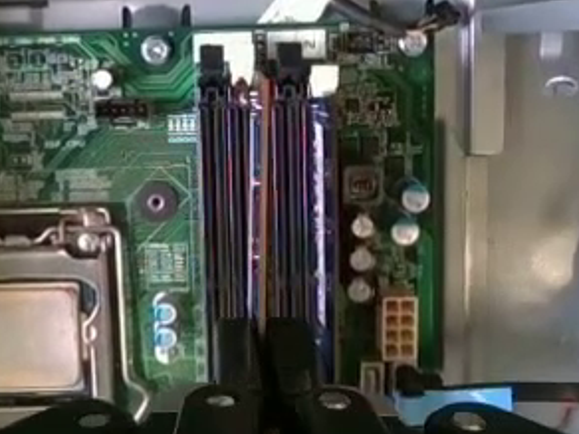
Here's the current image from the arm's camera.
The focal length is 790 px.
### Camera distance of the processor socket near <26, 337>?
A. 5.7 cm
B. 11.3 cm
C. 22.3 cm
C

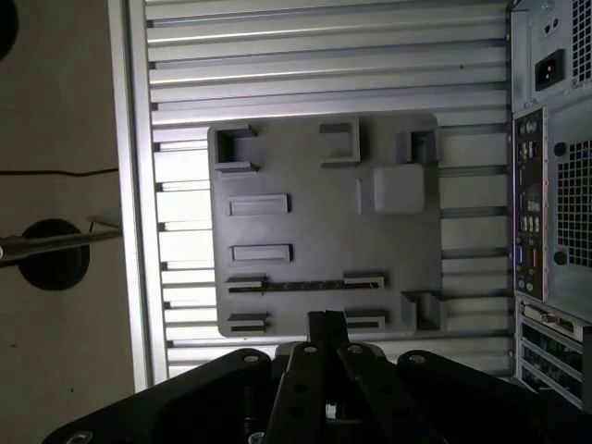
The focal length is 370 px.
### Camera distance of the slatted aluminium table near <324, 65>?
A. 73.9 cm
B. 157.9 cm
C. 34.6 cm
C

